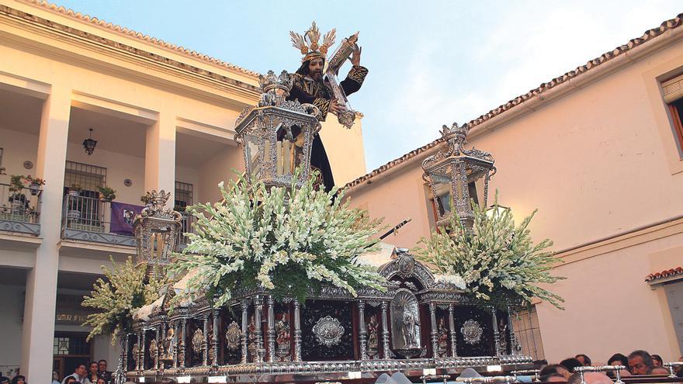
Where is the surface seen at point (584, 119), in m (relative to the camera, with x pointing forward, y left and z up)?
(11.27, -4.60, 1.38)

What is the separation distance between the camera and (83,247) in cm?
1336

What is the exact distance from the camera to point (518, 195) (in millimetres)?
12344

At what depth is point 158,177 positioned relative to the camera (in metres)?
14.7

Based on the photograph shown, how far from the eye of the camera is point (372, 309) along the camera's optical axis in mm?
4742

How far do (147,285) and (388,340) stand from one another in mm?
3744

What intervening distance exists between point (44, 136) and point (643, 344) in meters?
12.9

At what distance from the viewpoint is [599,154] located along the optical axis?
35.7 ft

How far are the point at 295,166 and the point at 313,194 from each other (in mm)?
883

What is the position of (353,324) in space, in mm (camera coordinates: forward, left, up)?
(4645, -94, -1035)

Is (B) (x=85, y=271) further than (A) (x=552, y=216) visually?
Yes

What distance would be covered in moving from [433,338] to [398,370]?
1.73 feet

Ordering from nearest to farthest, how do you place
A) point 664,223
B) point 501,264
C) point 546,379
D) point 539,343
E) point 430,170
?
point 546,379 < point 501,264 < point 430,170 < point 664,223 < point 539,343

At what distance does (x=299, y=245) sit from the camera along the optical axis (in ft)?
14.0

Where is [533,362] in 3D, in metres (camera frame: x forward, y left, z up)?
(5.63, -1.81, -1.61)

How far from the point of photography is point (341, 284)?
13.9 ft

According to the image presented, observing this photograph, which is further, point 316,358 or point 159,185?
point 159,185

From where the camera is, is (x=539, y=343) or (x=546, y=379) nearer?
(x=546, y=379)

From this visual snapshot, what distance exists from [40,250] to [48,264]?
1.15 feet

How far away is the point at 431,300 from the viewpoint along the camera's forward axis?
503cm

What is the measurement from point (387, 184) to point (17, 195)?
29.5 ft

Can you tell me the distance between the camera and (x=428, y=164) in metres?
6.44

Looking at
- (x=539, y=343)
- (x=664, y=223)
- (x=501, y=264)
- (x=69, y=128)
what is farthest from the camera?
(x=69, y=128)
